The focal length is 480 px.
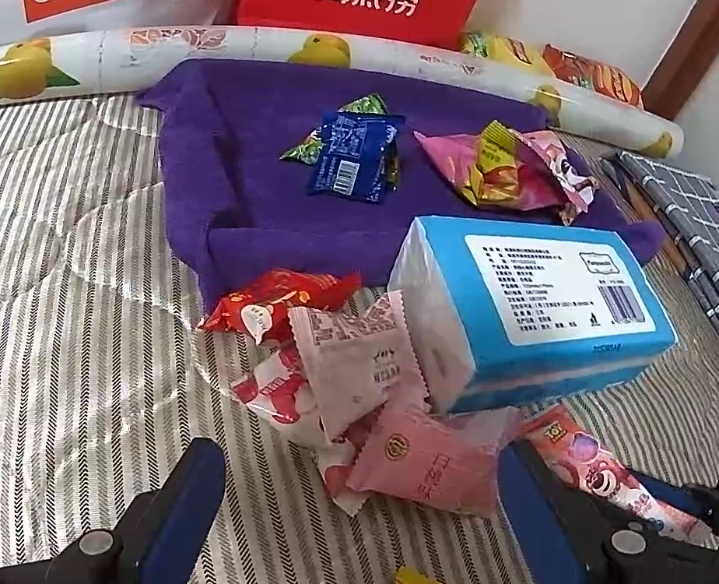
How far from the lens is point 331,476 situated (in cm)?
18.5

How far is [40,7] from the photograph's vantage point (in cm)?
26.3

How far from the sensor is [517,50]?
0.52 meters

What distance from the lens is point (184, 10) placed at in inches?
13.30

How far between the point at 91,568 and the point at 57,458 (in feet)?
0.45

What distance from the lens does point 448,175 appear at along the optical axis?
0.33m

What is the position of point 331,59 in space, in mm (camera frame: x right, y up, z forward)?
(-23, 193, 364)

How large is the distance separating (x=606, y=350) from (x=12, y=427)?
287mm

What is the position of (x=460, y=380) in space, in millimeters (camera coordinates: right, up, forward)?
(44, -38, 201)

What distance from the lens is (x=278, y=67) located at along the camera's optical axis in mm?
353

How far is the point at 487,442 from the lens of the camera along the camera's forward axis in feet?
0.64

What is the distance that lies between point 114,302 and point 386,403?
14.6 centimetres

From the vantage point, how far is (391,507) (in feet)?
0.63

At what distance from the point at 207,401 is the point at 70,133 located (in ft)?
0.79

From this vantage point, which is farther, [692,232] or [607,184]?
[607,184]

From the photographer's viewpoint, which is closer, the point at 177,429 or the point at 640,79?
the point at 177,429

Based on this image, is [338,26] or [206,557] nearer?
[206,557]

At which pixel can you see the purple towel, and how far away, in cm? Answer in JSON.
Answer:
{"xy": [246, 172], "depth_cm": 30.4}
